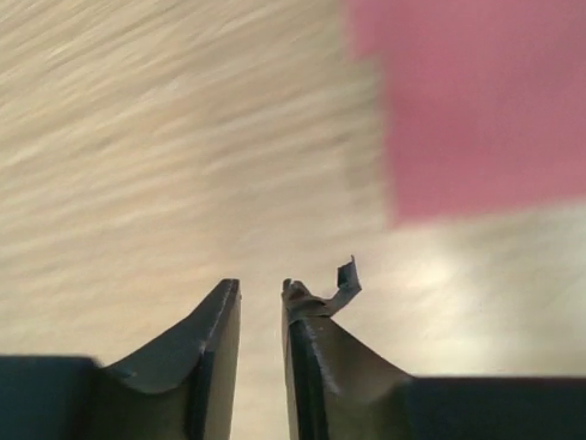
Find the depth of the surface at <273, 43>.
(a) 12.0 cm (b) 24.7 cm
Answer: b
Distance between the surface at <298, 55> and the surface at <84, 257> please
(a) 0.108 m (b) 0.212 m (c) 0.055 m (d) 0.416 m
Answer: b
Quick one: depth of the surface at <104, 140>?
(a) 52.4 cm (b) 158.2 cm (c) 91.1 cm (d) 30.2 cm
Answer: d
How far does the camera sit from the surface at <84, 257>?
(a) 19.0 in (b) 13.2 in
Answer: b
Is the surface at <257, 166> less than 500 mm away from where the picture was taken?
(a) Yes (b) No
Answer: a
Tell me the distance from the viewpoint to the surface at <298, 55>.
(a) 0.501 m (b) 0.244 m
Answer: b
